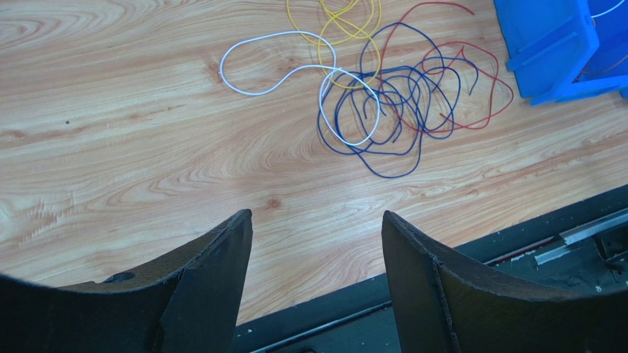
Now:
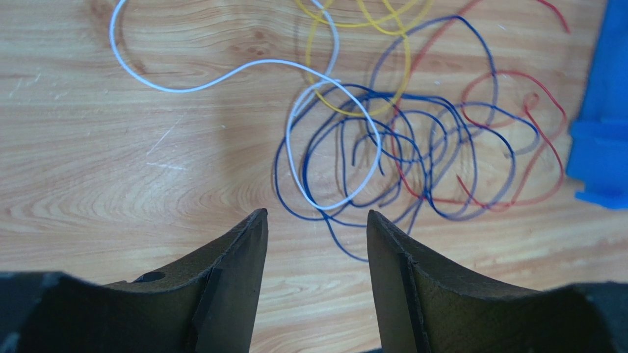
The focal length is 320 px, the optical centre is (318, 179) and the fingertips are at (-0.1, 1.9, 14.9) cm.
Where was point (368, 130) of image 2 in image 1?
[368, 94]
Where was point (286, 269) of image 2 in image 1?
[343, 196]
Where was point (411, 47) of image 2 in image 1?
[377, 45]
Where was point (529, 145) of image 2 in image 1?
[483, 84]
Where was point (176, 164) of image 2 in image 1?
[262, 137]
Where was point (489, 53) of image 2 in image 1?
[428, 37]
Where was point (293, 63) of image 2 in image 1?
[313, 65]
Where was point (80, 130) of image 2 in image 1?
[210, 127]
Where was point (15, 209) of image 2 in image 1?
[181, 178]
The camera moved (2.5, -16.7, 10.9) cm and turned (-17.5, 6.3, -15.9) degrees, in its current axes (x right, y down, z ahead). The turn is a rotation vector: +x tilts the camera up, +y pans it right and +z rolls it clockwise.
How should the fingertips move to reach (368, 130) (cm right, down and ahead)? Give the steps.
Match in image 1: (368, 94)
Lens distortion: small
With the camera's turn undone = (368, 94) rotated by (17.5, -6.3, 15.9) degrees = (375, -5)
Disparity in y = -5 − 130 = -135 px
Pixels from centre = -5 − 179 = -184 px
Depth = (focal length × move down − pixels from centre × move ahead) ÷ disparity = (320 × (-16.7) − (-184) × 10.9) ÷ (-135) = (-5344 − (-2005.6)) ÷ (-135) = -3338.4 ÷ (-135) = 24.7 cm
Right of the camera = (x − centre x) × depth ÷ focal length = (368 − 318) × 24.7 ÷ 320 = 3.9 cm
Down from the camera = (y − centre y) × depth ÷ focal length = (130 − 179) × 24.7 ÷ 320 = -3.8 cm
From the fingertips = (right, down, depth) − fingertips = (3.9, -3.8, 24.7) − (-0.1, 1.9, 14.9) = (4.0, -5.7, 9.8) cm
Between the fingers? no
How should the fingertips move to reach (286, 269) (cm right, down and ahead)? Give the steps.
Match in image 1: (343, 196)
Lens distortion: small
With the camera's turn undone = (343, 196) rotated by (17.5, -6.3, 15.9) degrees = (316, 99)
Disparity in y = 99 − 269 = -170 px
Pixels from centre = 99 − 179 = -80 px
Depth = (focal length × move down − pixels from centre × move ahead) ÷ disparity = (320 × (-16.7) − (-80) × 10.9) ÷ (-170) = (-5344 − (-872)) ÷ (-170) = -4472 ÷ (-170) = 26.3 cm
Right of the camera = (x − centre x) × depth ÷ focal length = (286 − 318) × 26.3 ÷ 320 = -2.6 cm
Down from the camera = (y − centre y) × depth ÷ focal length = (269 − 179) × 26.3 ÷ 320 = 7.4 cm
From the fingertips = (right, down, depth) − fingertips = (-2.6, 7.4, 26.3) − (-0.1, 1.9, 14.9) = (-2.5, 5.5, 11.4) cm
Between the fingers? no
